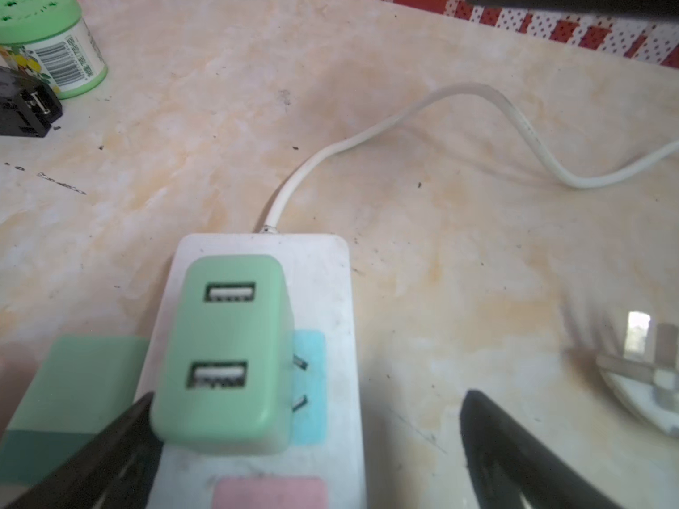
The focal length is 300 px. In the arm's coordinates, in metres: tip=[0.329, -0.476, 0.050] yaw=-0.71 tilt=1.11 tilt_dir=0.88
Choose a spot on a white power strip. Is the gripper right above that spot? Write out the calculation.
White power strip: pixel (310, 254)
Going straight down, the gripper lands at: (311, 415)
Gap right in the picture ≈ 0.001 m
Gap up in the picture ≈ 0.057 m
Picture right, in the arm's axes = (cos(yaw), sin(yaw)) = (cos(-0.71), sin(-0.71)) = (0.758, -0.652)
Picture up, in the arm's axes = (-sin(yaw), cos(yaw)) = (0.652, 0.758)
Move = gap right · picture right + gap up · picture up = 0.001 · (0.758, -0.652) + 0.057 · (0.652, 0.758) = (0.038, 0.043) m
New position = tip + move = (0.329, -0.476) + (0.038, 0.043) = (0.367, -0.433) m
Distance to move = √(0.038² + 0.043²) = 0.057 m
Lined up (within 0.02 m)? 0.057 ≥ 0.02, so no
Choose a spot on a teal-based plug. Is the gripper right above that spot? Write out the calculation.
Teal-based plug: pixel (221, 407)
Going straight down, the gripper lands at: (311, 415)
Gap right in the picture ≈ -0.016 m
Gap up in the picture ≈ -0.004 m
Picture right, in the arm's axes = (cos(yaw), sin(yaw)) = (cos(-0.71), sin(-0.71)) = (0.758, -0.652)
Picture up, in the arm's axes = (-sin(yaw), cos(yaw)) = (0.652, 0.758)
Move = gap right · picture right + gap up · picture up = -0.016 · (0.758, -0.652) + (-0.004) · (0.652, 0.758) = (-0.015, 0.007) m
New position = tip + move = (0.329, -0.476) + (-0.015, 0.007) = (0.314, -0.469) m
Distance to move = √((-0.015)² + 0.007²) = 0.017 m
Lined up (within 0.02 m)? 0.017 < 0.02, so yes
